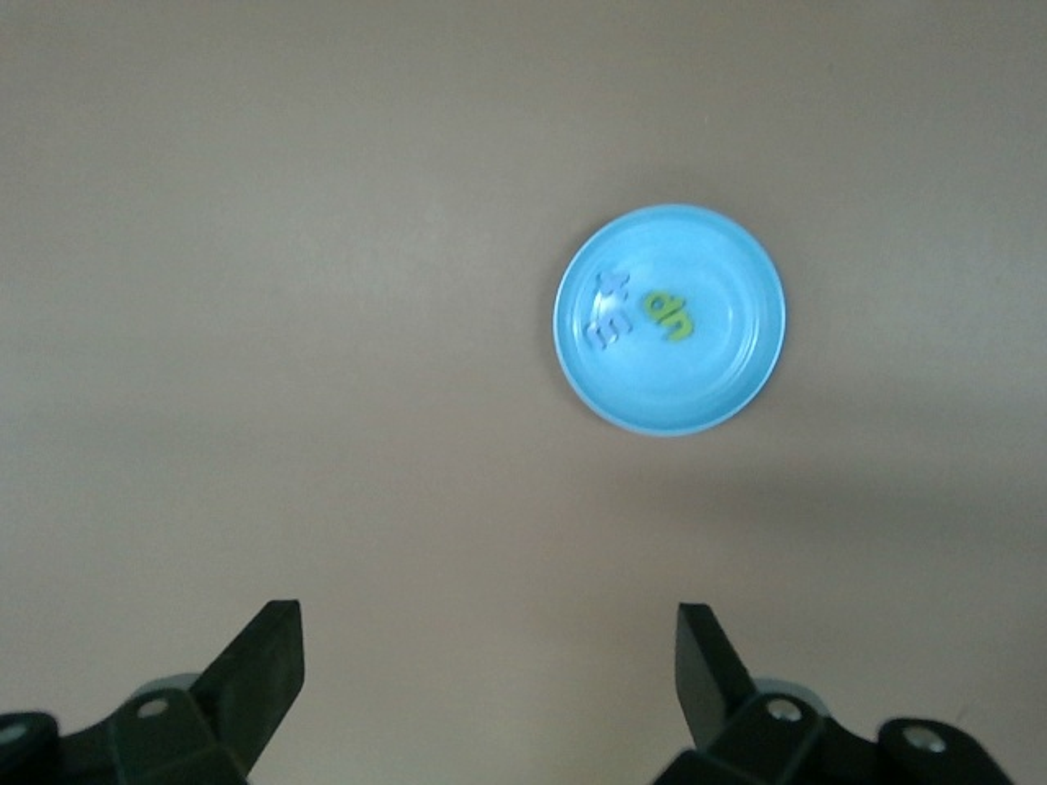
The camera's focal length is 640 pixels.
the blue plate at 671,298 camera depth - 56.8 centimetres
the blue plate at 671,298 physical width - 20.0 centimetres
